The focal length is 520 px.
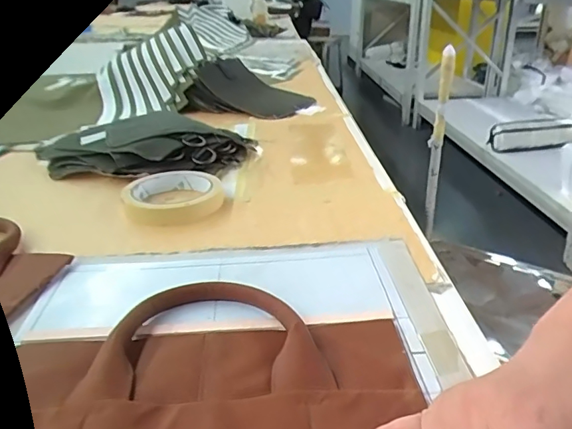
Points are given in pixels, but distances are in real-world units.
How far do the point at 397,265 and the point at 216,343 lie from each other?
157mm

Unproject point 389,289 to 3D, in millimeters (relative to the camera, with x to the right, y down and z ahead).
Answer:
(74, 54, 366)

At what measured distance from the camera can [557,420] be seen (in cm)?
18.1

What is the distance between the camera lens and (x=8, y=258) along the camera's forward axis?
0.42m

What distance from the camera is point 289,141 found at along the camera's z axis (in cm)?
68.8

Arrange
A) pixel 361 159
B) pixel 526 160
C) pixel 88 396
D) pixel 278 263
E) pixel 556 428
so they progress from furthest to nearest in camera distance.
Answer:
pixel 526 160 > pixel 361 159 > pixel 278 263 > pixel 88 396 > pixel 556 428

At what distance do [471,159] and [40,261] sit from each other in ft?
7.08

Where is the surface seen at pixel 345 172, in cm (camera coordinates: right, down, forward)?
(6.8, -4.8, 59.2)

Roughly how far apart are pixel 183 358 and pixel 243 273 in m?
0.11

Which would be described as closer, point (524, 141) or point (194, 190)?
point (194, 190)

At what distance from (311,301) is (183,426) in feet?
0.45

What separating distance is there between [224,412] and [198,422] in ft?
0.05

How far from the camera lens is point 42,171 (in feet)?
2.06

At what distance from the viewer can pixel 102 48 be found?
1655mm

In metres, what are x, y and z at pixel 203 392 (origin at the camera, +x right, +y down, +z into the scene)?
(-0.043, 0.094, 0.271)

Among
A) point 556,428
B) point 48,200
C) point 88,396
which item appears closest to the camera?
point 556,428

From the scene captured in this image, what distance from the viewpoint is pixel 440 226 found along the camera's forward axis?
2239 millimetres

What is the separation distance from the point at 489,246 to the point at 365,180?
68.78 inches

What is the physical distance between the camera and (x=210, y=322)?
33.6 centimetres

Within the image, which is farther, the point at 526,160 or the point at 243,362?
the point at 526,160

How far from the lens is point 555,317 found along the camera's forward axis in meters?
0.26

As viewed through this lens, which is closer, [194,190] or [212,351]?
[212,351]

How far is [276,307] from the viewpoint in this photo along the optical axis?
1.093ft
